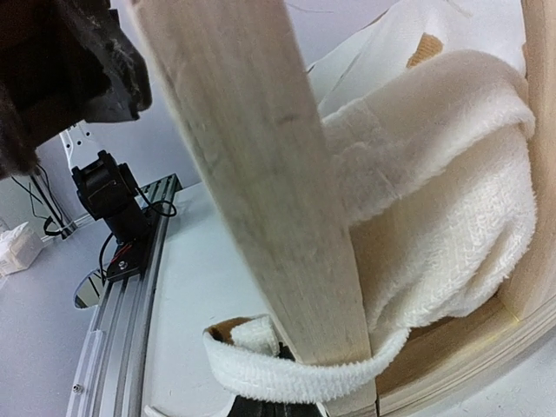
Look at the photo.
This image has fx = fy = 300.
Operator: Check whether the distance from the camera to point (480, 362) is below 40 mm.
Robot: no
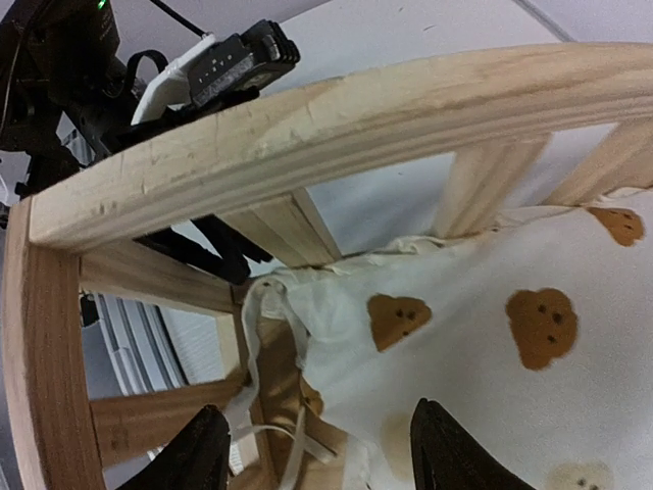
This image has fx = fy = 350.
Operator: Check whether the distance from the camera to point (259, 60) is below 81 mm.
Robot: no
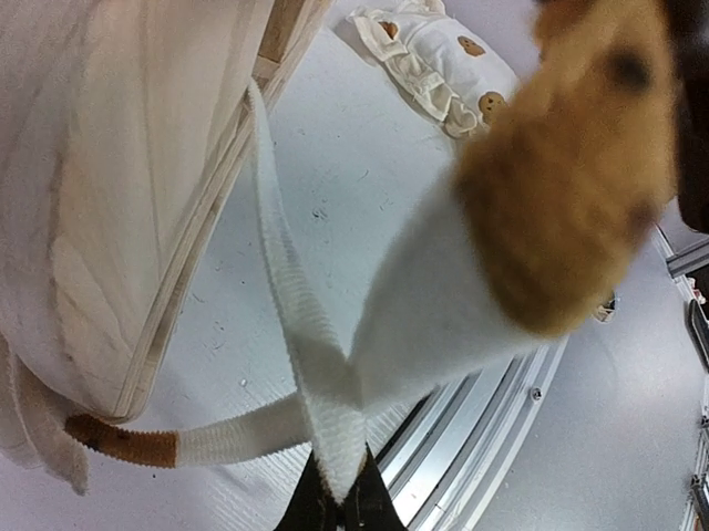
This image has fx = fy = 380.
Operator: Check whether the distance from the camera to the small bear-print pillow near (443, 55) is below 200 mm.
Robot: no
